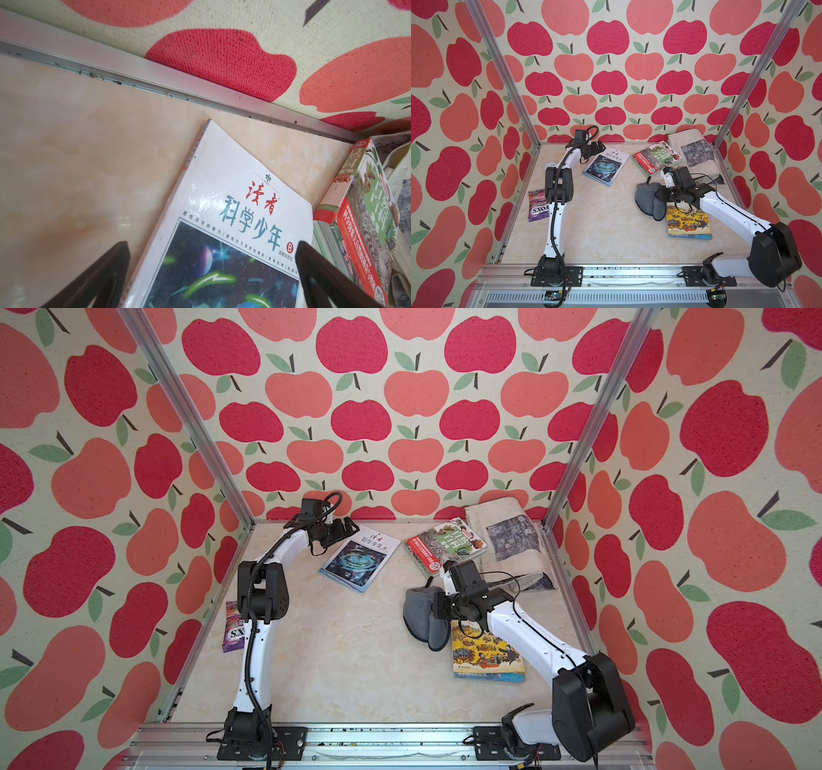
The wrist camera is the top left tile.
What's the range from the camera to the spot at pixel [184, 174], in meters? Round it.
Roughly 0.14 m
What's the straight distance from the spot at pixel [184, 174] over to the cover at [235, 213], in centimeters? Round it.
Roughly 6 cm
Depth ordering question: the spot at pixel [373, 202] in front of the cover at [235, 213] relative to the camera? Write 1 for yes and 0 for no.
0
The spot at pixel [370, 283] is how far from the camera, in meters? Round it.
Roughly 0.24 m
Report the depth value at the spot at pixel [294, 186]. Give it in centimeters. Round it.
Roughly 23 cm
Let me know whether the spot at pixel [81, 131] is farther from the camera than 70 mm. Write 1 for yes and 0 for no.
1
